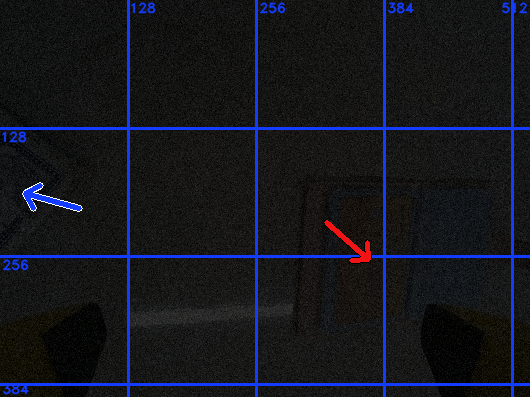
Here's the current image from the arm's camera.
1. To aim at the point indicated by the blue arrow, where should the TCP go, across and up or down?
0.104 m left; 0.012 m up
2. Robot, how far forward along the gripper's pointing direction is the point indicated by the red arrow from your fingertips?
0.106 m
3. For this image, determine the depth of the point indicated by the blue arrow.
0.141 m
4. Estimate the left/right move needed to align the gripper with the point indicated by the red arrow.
0.071 m right
